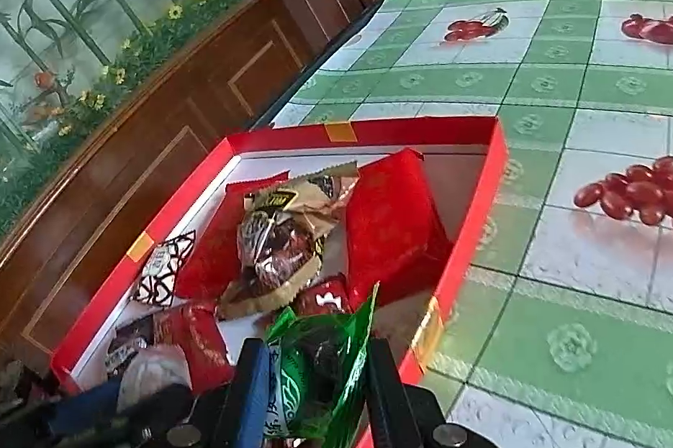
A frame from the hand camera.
In which horizontal direction must the box at pixel (463, 150) be translated to be centred in the frame? -> Left
Answer right or left: where is the green snack packet relative to the box at pixel (463, 150) in the photo? -> Left
Does moving the box at pixel (463, 150) to where the green snack packet is mean moving it farther from the camera or closer to the camera? -> Closer
Which vertical direction in the frame gets the green snack packet over to the box at pixel (463, 150)? -> Up
Is the dark red wrapper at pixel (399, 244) thinner than 0.1 meters in width? -> Yes
